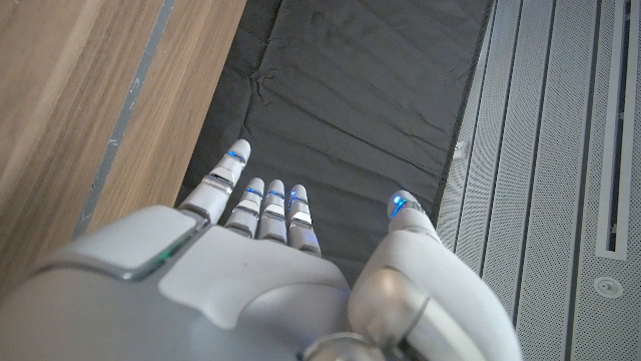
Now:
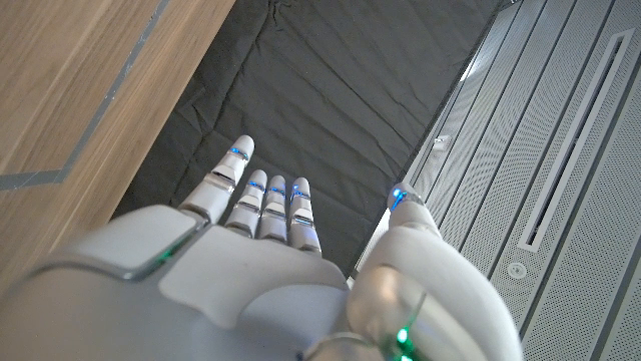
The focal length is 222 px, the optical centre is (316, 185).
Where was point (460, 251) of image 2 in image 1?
[521, 270]
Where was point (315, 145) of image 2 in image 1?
[332, 210]
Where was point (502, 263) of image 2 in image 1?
[583, 277]
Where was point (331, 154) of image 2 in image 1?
[351, 214]
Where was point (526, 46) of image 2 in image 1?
[519, 32]
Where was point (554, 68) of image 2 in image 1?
[561, 45]
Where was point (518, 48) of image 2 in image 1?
[511, 36]
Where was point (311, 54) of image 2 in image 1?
[307, 117]
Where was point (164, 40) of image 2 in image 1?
[127, 192]
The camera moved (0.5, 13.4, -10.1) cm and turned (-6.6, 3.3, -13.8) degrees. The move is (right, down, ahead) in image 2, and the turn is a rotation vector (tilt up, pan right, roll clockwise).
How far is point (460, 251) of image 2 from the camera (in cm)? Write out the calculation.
Same point in image 1: (521, 270)
Lens distortion: small, but non-square pixels can throw off triangulation
Depth by eye ~ 139.6 cm
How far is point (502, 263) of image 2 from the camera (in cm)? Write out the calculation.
Same point in image 1: (583, 277)
Lens distortion: small, but non-square pixels can throw off triangulation
Depth by eye ~ 117.2 cm
